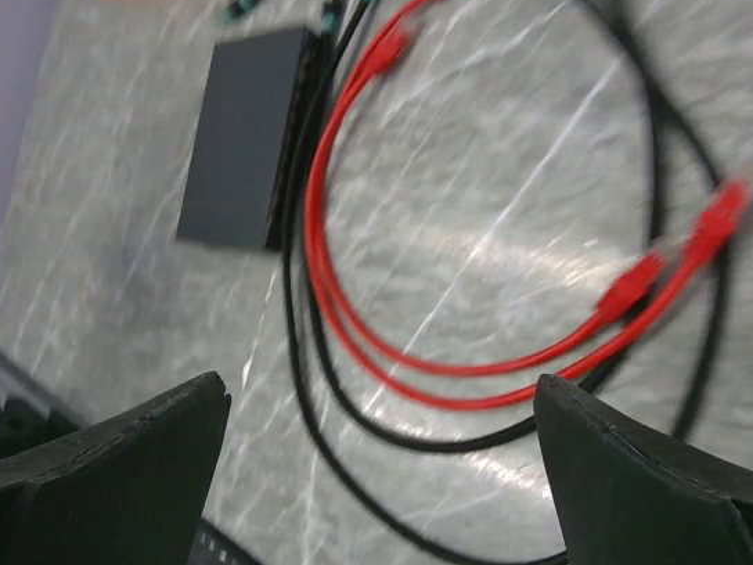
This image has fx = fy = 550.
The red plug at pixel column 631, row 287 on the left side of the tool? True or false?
False.
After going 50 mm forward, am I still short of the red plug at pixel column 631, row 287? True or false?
True.
